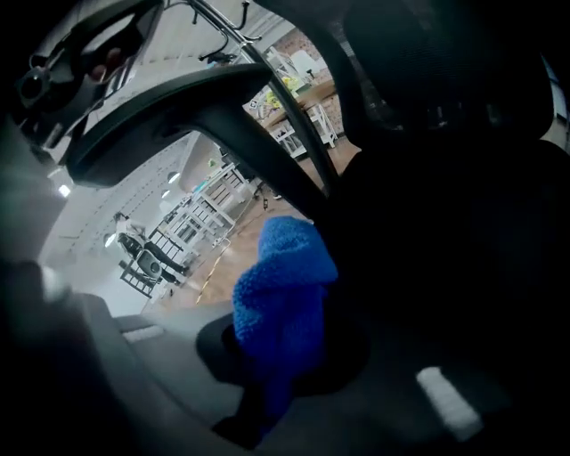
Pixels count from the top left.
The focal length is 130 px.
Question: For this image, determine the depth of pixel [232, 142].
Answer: 12.2 centimeters.

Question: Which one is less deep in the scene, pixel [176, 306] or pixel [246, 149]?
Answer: Pixel [246, 149].

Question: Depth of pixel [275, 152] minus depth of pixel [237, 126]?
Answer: 3.1 centimeters.

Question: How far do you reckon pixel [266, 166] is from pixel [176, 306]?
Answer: 217.9 centimeters.

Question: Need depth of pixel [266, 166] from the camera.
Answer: 15.0 centimeters.

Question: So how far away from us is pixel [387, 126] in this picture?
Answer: 18.5 centimeters.

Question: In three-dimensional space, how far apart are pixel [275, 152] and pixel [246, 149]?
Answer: 3.5 centimeters.

